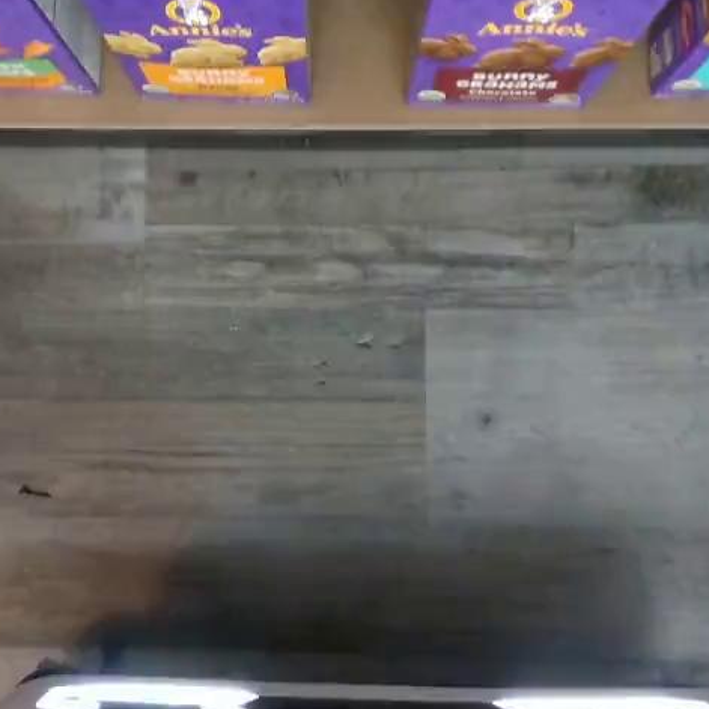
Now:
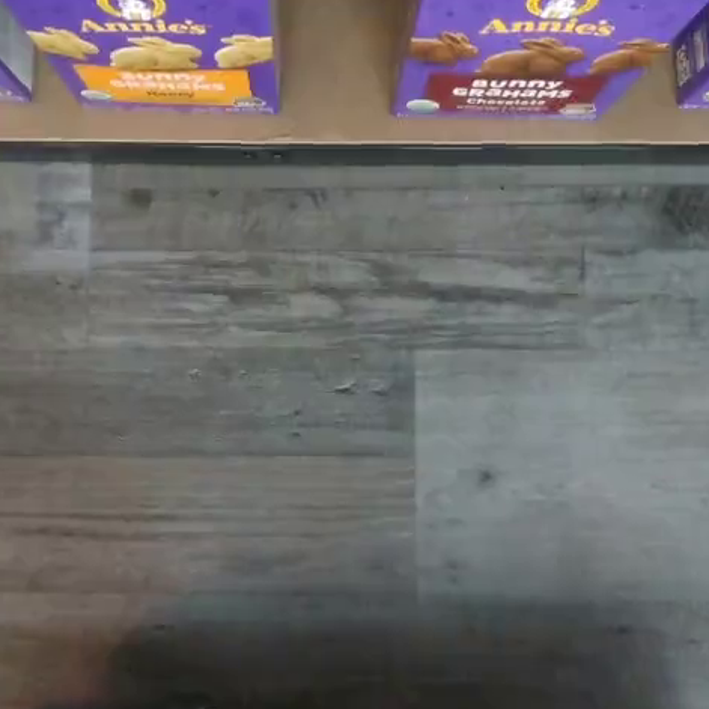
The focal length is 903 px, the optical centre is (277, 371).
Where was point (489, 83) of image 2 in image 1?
[487, 76]
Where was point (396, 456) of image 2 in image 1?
[408, 401]
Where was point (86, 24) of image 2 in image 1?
[154, 29]
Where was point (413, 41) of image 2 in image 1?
[422, 41]
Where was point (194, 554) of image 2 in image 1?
[235, 485]
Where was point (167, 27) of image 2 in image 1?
[220, 31]
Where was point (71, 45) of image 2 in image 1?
[140, 47]
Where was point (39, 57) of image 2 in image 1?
[107, 57]
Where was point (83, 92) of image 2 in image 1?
[144, 86]
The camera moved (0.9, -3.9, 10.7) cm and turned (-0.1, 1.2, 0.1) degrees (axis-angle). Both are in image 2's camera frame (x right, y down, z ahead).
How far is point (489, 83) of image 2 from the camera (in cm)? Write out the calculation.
In image 1: (487, 76)
Lens distortion: small
With the camera's turn undone = (487, 76) rotated by (0.1, -1.2, -0.1) degrees = (467, 75)
Disparity in x = 467 - 489 = -22 px
Pixels from centre = 467 - 277 = 190 px
Depth = (focal length · move right - pixels from centre · move ahead) / disparity = (903 · 0.9 - 190 · 10.7) / (-22) = (812.7 - 2033) / (-22) = -1220.3 / (-22) = 55.5 cm
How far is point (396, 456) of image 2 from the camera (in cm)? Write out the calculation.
In image 1: (408, 401)
Lens distortion: small
With the camera's turn undone = (408, 401) rotated by (0.1, -1.2, -0.1) degrees = (389, 399)
Disparity in y = 399 - 456 = -57 px
Pixels from centre = 399 - 371 = 28 px
Depth = (focal length · move down - pixels from centre · move ahead) / disparity = (903 · (-3.9) - 28 · 10.7) / (-57) = (-3521.7 - 299.6) / (-57) = -3821.3 / (-57) = 67.0 cm
